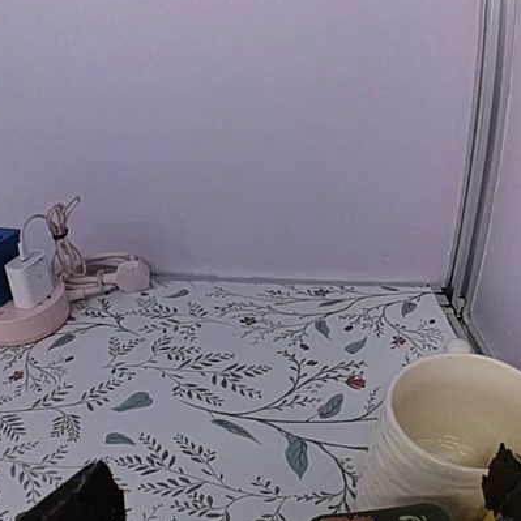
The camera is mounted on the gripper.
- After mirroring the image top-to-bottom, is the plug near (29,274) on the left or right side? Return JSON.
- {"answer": "left"}
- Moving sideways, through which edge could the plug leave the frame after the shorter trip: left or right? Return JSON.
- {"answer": "left"}
